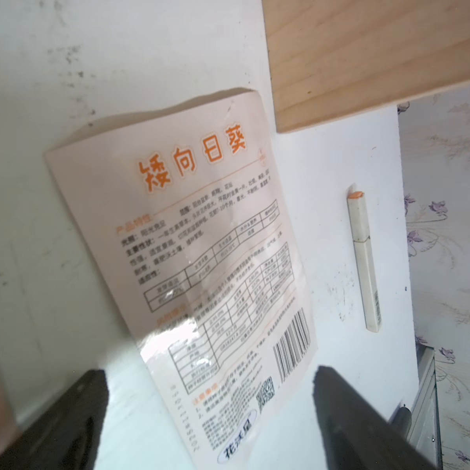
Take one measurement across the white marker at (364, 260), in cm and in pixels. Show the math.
Physical size: about 13.3 cm
Edge pixels: (354, 184), (375, 332)
Apparent size = sqrt((375 - 354)^2 + (332 - 184)^2) = 149 px
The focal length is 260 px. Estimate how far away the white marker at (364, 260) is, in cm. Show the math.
Depth = focal length * physical size / apparent size = 260 * 13.3 / 149 = 23.2 cm
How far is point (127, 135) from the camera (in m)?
0.10
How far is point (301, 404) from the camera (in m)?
0.19
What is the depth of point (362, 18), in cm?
11.3
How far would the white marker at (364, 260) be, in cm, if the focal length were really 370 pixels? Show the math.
Depth = focal length * physical size / apparent size = 370 * 13.3 / 149 = 33.0 cm
